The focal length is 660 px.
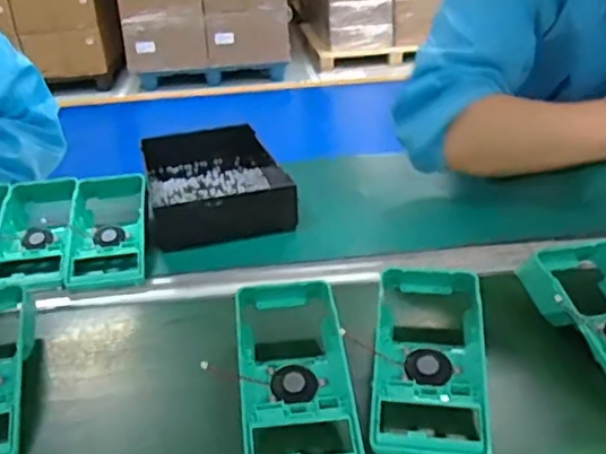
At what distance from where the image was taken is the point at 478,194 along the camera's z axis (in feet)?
2.80

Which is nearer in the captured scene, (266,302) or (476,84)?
(266,302)

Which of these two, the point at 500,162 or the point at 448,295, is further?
the point at 500,162

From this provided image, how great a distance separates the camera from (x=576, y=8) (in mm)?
773

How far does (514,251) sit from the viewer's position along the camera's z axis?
0.70 metres

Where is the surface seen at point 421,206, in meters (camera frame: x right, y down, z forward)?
(0.148, -0.026, 0.840)

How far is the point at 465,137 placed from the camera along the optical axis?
0.73 m

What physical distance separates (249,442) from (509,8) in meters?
0.59

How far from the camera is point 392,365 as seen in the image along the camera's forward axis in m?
0.50

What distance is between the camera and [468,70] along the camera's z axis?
72.4 cm

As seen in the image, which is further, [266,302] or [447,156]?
[447,156]

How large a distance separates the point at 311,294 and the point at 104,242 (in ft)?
0.82

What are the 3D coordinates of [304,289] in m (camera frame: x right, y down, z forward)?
(0.001, 0.055, 0.579)

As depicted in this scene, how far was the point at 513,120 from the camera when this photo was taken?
717 mm

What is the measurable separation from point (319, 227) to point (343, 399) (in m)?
0.34

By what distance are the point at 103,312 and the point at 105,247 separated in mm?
99

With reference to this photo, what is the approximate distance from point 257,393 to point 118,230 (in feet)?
1.00

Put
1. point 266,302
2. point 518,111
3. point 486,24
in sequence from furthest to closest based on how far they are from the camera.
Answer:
point 486,24, point 518,111, point 266,302

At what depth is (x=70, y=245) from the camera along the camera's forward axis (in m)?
0.68

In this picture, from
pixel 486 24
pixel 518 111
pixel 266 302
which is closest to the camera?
pixel 266 302

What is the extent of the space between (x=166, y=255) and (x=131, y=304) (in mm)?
95

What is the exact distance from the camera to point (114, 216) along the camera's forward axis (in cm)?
81.4

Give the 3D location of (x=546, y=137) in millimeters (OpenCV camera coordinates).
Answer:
(256, -95, 711)
